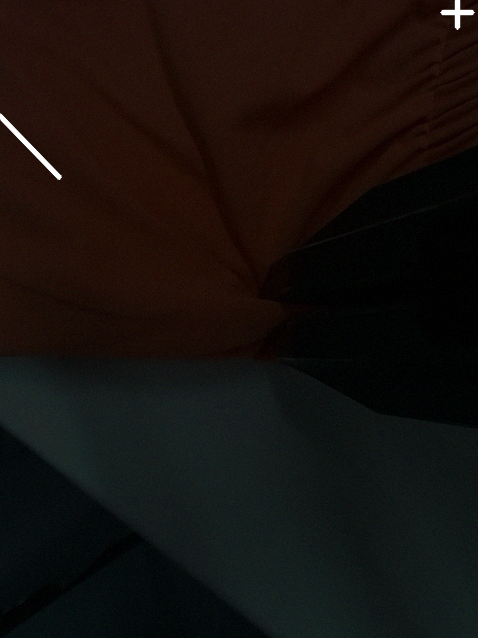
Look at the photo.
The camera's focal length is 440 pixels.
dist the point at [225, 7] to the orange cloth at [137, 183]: 51mm
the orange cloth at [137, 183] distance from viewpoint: 106mm
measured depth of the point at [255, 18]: 109mm
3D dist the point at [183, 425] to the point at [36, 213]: 63mm
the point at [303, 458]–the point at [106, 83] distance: 107mm
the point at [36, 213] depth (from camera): 103mm
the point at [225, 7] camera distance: 112mm
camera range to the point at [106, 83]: 114mm
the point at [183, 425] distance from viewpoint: 113mm
